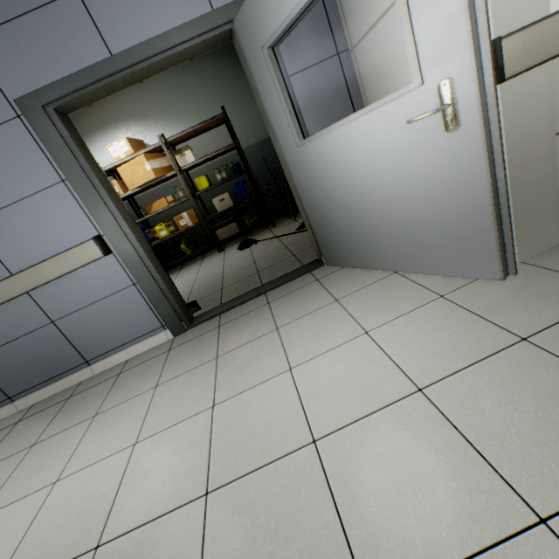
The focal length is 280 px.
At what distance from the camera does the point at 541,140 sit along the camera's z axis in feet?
4.72

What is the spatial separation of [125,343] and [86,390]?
1.62 feet

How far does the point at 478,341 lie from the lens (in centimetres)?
129

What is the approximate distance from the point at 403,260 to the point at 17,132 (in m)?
3.00

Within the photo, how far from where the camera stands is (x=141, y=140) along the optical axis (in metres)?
5.27

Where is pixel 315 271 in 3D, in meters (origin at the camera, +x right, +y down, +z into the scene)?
(0.36, -0.08, 2.79)

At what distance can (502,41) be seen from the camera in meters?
1.24

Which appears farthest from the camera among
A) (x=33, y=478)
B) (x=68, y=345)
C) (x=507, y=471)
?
(x=68, y=345)

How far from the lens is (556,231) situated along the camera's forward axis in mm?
1631

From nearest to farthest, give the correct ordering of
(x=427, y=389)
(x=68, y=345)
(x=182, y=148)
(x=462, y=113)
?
(x=427, y=389) → (x=462, y=113) → (x=68, y=345) → (x=182, y=148)

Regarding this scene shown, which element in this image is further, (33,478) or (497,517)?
(33,478)

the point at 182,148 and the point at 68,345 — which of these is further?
the point at 182,148

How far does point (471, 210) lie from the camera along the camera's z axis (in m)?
1.46

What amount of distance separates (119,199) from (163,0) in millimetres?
1496

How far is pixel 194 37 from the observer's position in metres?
2.06

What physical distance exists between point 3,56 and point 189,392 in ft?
8.73

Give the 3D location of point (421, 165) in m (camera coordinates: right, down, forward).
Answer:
(0.78, -0.63, 1.53)

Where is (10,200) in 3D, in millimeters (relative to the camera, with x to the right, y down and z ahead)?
(-2128, -626, 2215)

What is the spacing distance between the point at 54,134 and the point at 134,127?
12.7 feet

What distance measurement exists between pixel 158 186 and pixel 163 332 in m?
4.07

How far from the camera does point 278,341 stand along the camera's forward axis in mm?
1966

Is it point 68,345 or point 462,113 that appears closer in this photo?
point 462,113

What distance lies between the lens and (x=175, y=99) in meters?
5.32
